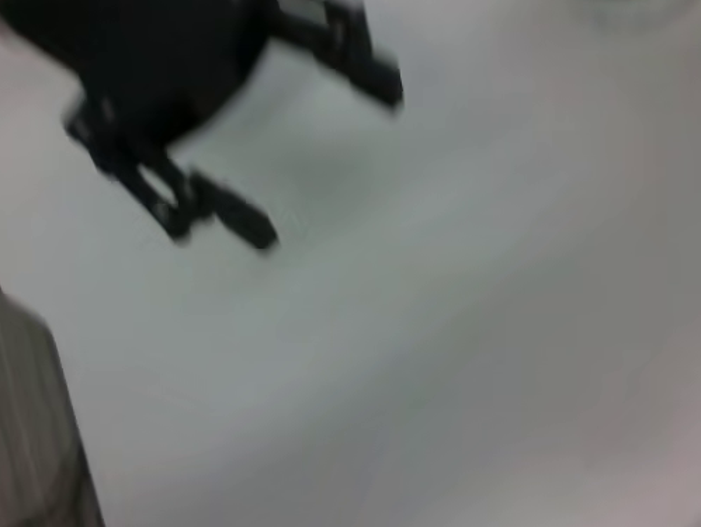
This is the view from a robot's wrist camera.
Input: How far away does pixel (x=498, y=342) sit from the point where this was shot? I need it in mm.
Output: 335
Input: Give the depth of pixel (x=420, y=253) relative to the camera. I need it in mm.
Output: 362
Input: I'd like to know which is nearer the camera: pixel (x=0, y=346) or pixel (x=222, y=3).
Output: pixel (x=222, y=3)
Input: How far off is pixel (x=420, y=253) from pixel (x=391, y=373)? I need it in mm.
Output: 53
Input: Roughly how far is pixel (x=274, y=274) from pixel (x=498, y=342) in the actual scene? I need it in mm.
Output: 108
